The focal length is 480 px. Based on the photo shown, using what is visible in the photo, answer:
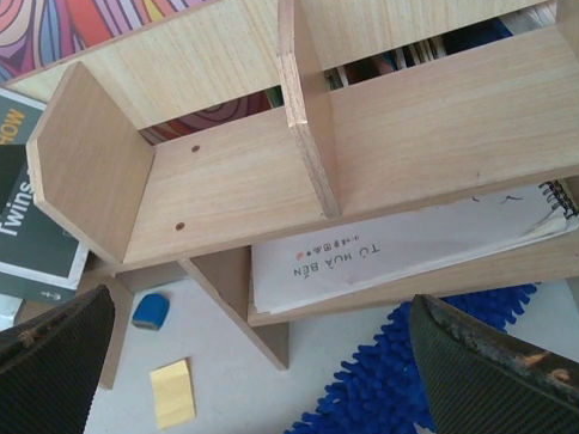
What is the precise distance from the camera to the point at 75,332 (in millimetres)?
117

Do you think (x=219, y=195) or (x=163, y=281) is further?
(x=163, y=281)

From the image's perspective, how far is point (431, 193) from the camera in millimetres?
324

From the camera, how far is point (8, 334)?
9.8 cm

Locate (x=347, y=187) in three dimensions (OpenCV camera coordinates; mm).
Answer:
(42, -21, 352)

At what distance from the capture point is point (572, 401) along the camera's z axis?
0.073 m

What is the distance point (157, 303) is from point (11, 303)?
31.5 centimetres

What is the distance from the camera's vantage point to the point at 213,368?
1.913ft

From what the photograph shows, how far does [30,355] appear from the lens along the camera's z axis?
3.67 inches

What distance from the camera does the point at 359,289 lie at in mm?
436

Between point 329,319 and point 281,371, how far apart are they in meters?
0.084

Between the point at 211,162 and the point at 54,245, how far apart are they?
0.152 meters

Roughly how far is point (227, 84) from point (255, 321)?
0.730 ft

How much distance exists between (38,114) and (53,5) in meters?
0.300

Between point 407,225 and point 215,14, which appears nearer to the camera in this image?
point 215,14

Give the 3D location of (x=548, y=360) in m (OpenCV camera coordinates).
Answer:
(0.050, 0.028, 0.092)

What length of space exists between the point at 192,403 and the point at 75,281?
277mm

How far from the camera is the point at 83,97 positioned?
0.390m

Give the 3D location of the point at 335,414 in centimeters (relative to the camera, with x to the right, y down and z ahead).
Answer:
(3.8, 16.5, 38.8)

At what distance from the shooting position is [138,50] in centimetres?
38.9

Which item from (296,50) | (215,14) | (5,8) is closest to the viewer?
(296,50)

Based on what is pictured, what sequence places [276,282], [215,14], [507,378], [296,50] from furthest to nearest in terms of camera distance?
[276,282] > [215,14] > [296,50] > [507,378]

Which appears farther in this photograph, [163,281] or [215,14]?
[163,281]
